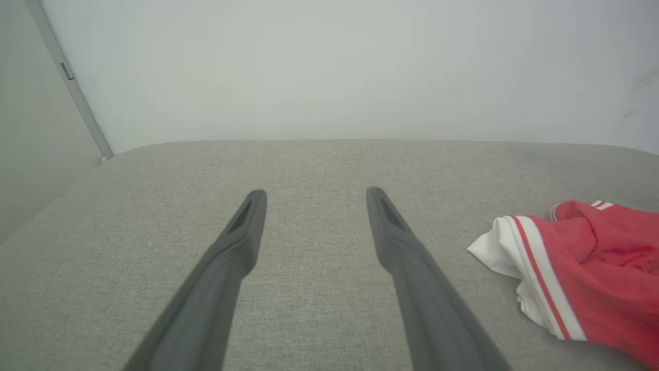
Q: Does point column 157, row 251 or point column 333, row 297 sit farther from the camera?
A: point column 157, row 251
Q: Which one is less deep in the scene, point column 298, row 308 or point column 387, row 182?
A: point column 298, row 308
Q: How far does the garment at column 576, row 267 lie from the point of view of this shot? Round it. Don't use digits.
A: seventeen centimetres
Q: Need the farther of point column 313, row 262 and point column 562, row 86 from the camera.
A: point column 562, row 86
